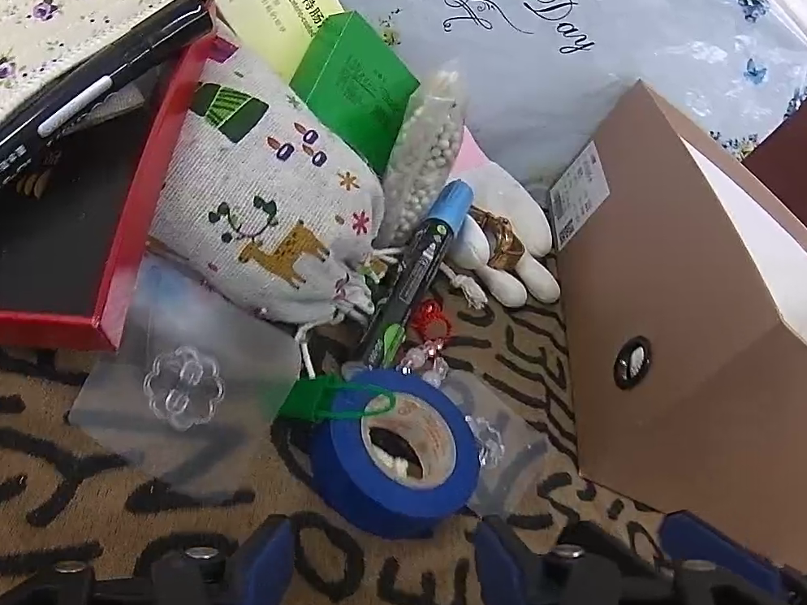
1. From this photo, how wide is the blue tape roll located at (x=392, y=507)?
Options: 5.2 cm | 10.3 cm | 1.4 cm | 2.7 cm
5.2 cm
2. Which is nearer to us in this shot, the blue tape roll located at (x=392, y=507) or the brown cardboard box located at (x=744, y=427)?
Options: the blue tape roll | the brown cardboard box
the blue tape roll
